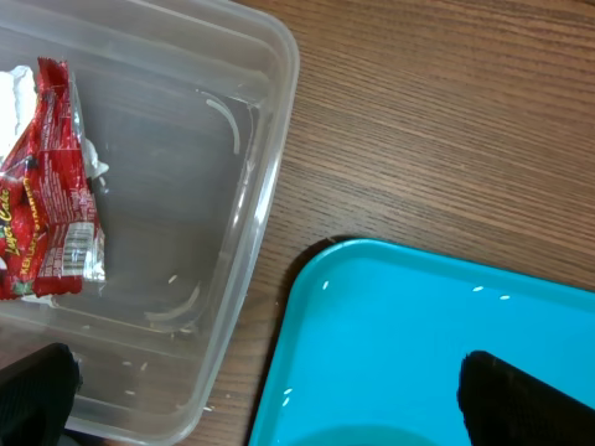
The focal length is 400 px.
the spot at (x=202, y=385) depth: 0.168 metres
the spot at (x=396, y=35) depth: 0.272 metres
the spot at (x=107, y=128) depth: 0.252 metres
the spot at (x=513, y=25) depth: 0.280 metres
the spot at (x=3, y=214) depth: 0.200 metres
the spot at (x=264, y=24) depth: 0.157 metres
